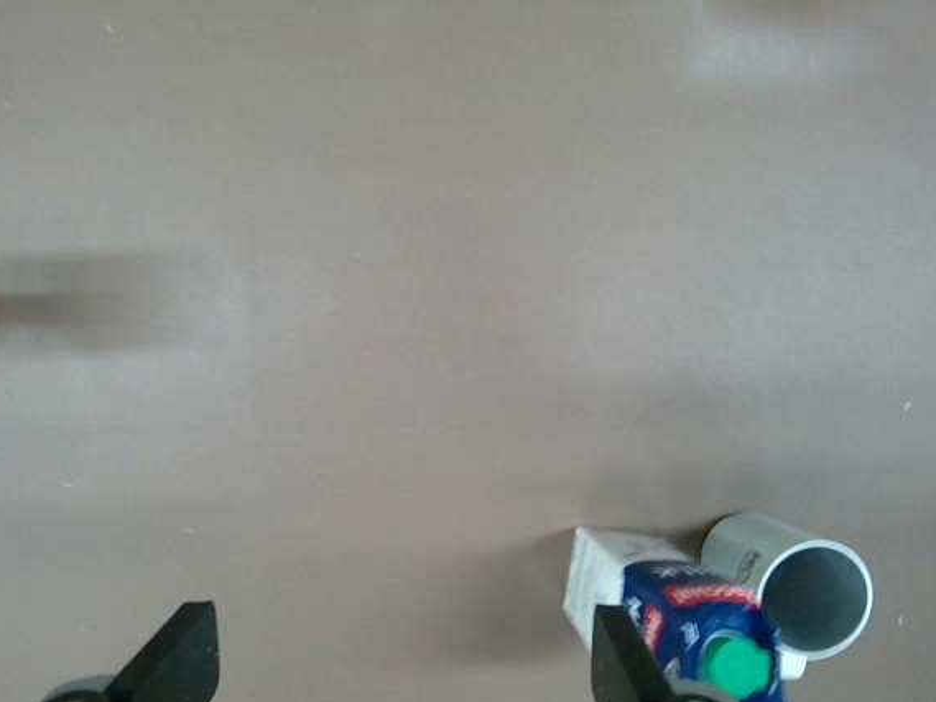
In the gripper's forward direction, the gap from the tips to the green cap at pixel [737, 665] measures 6 in.
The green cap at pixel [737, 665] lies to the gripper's right.
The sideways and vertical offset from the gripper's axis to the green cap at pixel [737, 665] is 6 in to the right and 4 in down.
